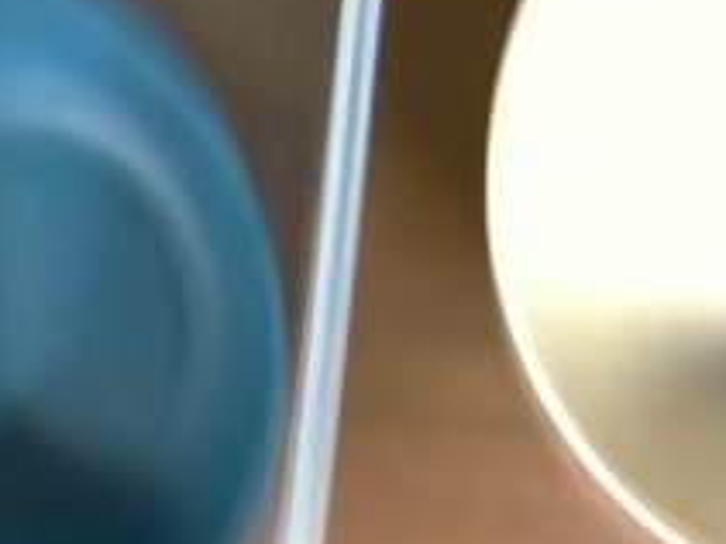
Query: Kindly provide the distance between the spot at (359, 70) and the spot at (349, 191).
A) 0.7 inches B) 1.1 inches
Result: B
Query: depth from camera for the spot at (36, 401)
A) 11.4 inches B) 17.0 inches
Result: A
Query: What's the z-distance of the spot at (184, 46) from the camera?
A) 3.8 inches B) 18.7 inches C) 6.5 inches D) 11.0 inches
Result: D
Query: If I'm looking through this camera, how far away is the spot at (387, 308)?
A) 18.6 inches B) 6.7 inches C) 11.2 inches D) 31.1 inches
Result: C
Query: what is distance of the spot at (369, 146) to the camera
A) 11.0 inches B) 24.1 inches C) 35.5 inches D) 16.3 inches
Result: A
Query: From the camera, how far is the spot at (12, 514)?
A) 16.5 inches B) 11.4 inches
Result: B
